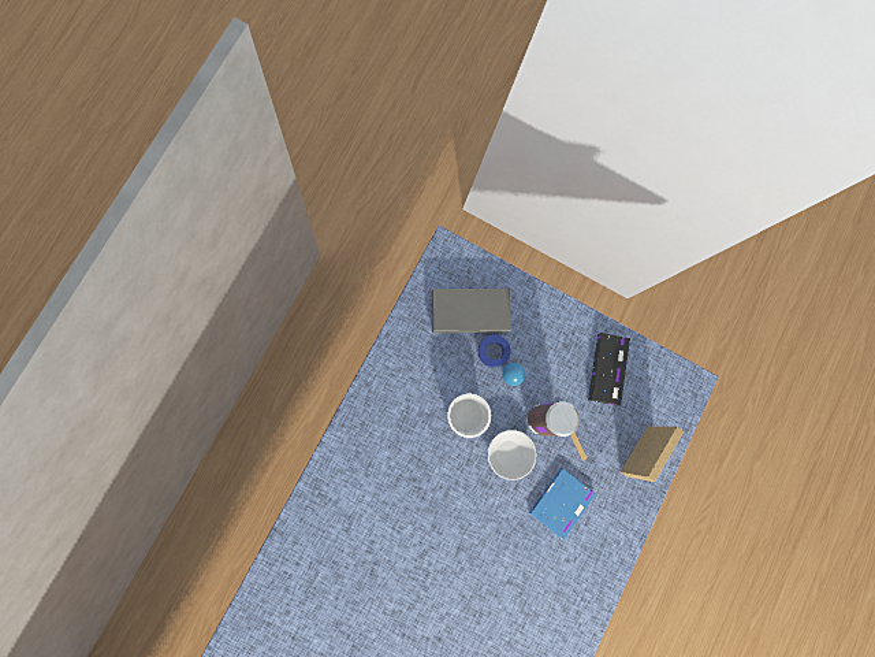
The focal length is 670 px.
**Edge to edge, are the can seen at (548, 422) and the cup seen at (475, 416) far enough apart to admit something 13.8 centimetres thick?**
no

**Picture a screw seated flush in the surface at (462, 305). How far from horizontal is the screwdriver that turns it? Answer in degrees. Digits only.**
90

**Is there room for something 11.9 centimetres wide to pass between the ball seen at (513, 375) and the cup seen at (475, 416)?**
no

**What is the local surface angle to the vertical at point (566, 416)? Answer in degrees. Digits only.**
90

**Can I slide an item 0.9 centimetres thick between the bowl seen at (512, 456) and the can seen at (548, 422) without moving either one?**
yes

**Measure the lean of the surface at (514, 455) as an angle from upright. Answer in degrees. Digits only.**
89

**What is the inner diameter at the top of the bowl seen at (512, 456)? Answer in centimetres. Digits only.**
7.8

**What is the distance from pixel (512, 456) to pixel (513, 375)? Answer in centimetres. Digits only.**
13.8

